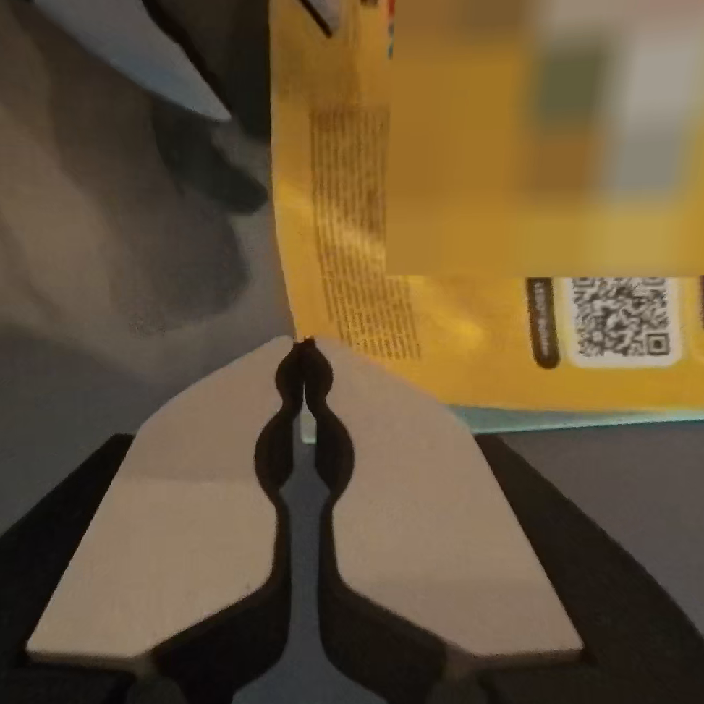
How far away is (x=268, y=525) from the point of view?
78mm

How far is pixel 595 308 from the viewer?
7.75 inches

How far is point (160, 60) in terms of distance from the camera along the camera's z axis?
0.15 metres

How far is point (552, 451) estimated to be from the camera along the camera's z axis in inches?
7.53

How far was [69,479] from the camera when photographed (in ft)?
0.27

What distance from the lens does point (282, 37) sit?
0.692ft

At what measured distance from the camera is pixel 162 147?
20.9cm

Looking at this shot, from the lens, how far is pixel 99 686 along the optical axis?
0.188ft
